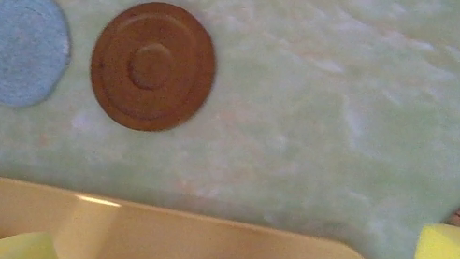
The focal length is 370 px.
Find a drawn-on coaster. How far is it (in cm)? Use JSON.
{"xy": [152, 60], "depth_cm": 30.8}
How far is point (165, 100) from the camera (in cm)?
30.2
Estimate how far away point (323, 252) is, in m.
0.274
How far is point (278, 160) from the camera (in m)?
0.290
